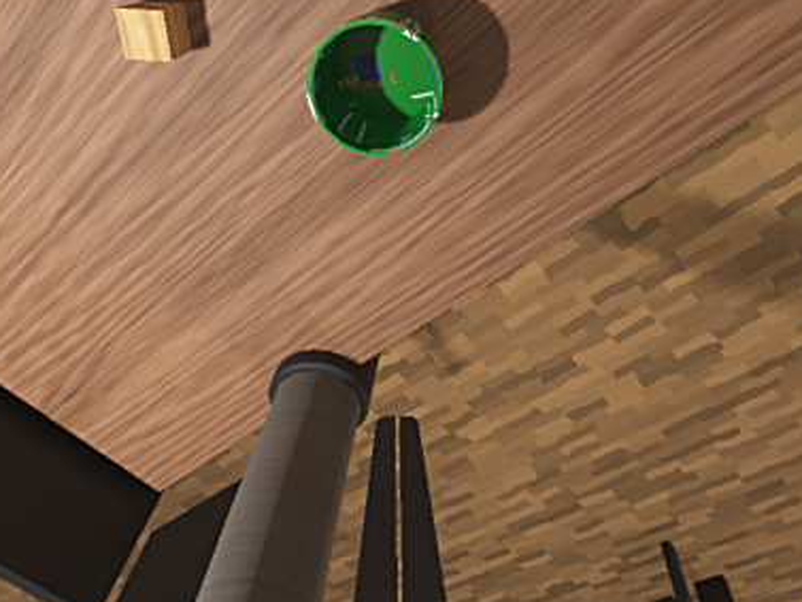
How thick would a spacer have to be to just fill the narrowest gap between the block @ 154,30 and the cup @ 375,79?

9.2cm

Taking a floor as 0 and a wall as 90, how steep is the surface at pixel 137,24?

0 degrees

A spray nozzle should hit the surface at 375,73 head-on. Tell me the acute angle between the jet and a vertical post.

0 degrees

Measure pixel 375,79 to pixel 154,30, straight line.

13.5cm

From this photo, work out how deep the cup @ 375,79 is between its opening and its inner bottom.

4.9cm

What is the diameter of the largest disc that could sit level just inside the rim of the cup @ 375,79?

7.3cm

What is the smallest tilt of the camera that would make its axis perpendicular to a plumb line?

54 degrees

